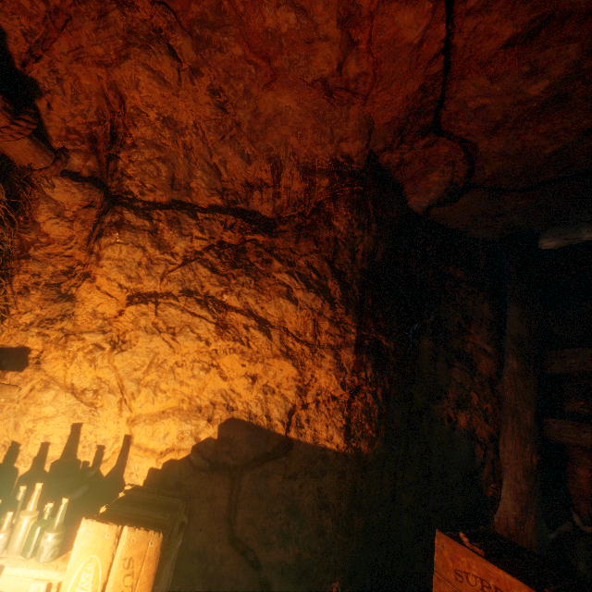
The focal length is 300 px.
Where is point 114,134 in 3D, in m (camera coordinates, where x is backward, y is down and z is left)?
(-2.70, -1.47, 1.66)

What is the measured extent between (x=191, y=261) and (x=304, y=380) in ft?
5.74

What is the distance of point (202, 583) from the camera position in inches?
104

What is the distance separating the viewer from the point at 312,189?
3.21 metres

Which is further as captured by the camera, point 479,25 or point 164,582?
point 164,582

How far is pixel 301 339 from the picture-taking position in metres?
3.15

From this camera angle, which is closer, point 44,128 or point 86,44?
point 86,44

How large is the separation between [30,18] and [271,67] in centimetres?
177

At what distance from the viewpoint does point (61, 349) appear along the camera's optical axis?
280 centimetres

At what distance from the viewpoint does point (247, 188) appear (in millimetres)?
3330

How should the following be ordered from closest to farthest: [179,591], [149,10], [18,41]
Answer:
1. [149,10]
2. [18,41]
3. [179,591]

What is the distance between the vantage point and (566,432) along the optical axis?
9.60 ft

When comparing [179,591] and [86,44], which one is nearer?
[86,44]

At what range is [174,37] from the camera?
2166 millimetres

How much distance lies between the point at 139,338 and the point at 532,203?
14.6 feet

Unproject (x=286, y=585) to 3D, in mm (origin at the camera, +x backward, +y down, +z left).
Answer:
(-2490, 2440, 82)

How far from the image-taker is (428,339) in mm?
3682

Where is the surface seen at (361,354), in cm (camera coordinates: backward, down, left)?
(-319, 63, -70)

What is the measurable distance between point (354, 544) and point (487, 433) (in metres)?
1.96

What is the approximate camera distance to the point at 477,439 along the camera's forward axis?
3439 millimetres

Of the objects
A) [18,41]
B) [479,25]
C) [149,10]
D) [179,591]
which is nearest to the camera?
[479,25]

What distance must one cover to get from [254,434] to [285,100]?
10.4 ft

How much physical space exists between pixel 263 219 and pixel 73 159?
6.31 feet
